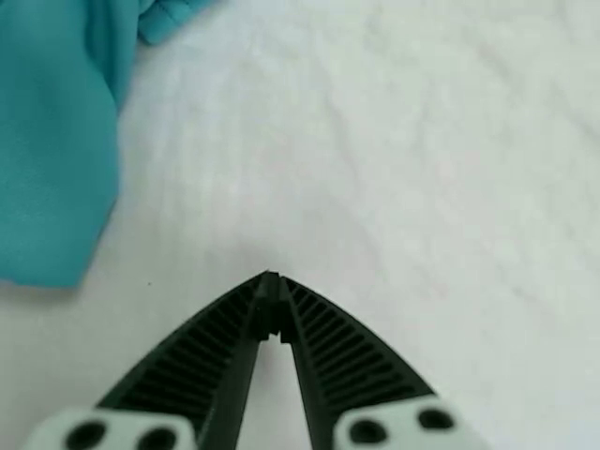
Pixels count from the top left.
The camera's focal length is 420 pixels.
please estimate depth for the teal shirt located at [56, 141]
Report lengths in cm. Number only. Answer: 12.6
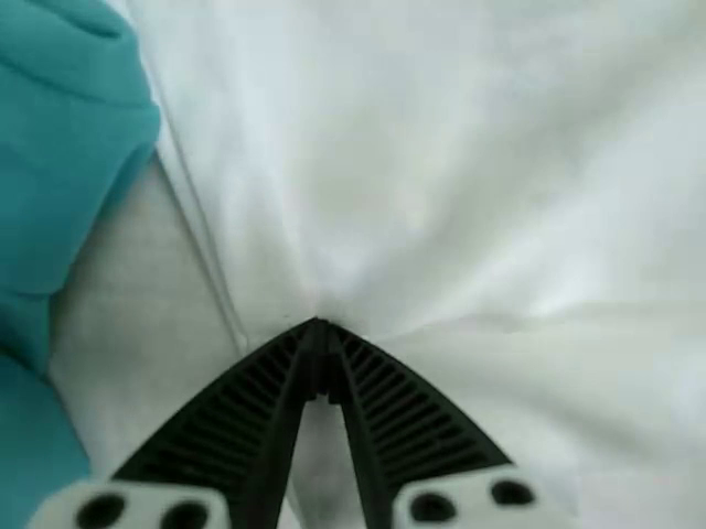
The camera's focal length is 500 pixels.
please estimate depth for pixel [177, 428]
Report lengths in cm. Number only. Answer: 9.0
